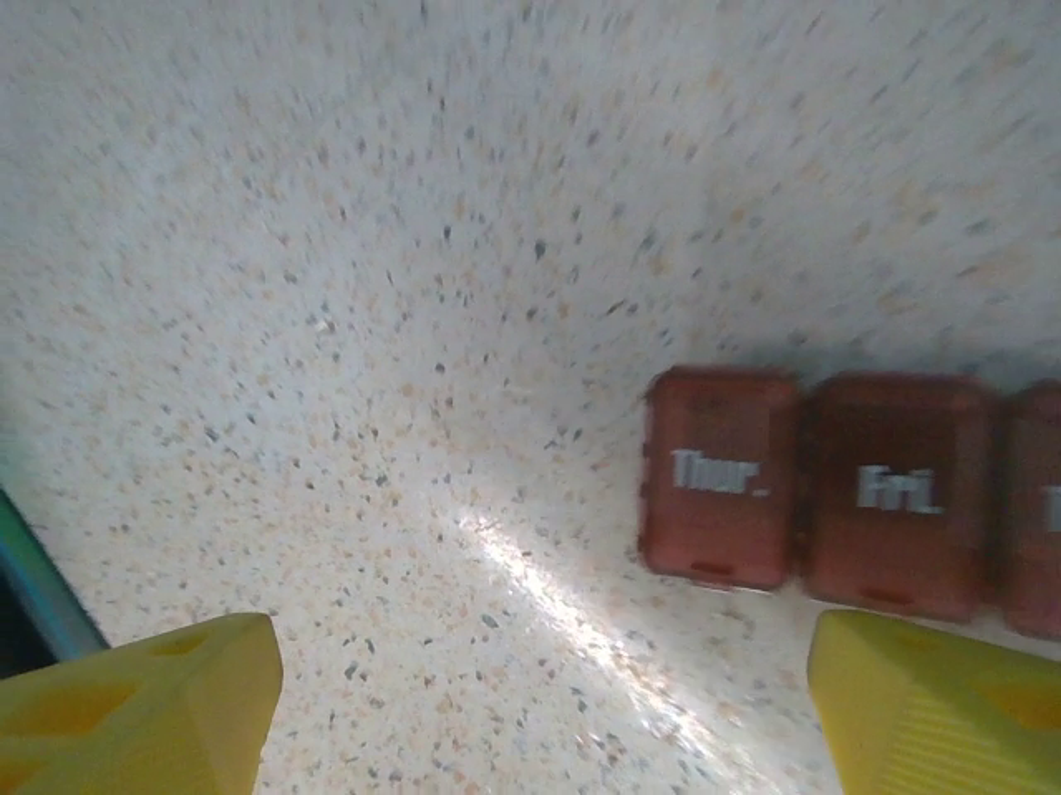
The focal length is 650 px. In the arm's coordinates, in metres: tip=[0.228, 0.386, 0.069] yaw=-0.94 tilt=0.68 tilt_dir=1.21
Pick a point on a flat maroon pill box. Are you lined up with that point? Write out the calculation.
Flat maroon pill box: at (819, 487)
Where the gripper would land if lowered straight down: (646, 580)
Offset right in the image: about 0.036 m
Offset up in the image: about 0.021 m
Image right, in the arm's axes = (cos(yaw), sin(yaw)) = (cos(-0.94), sin(-0.94)) = (0.590, -0.808)
Image up, in the arm's axes = (-sin(yaw), cos(yaw)) = (0.808, 0.590)
Move = offset right * image right + offset up * image up = 0.036 * (0.590, -0.808) + 0.021 * (0.808, 0.590) = (0.038, -0.017) m
New position = tip + move = (0.228, 0.386) + (0.038, -0.017) = (0.266, 0.369) m
Length of the move = sqrt(0.038^2 + (-0.017)^2) = 0.042 m
Lined up (within 0.02 m)? 0.042 >= 0.02, so no
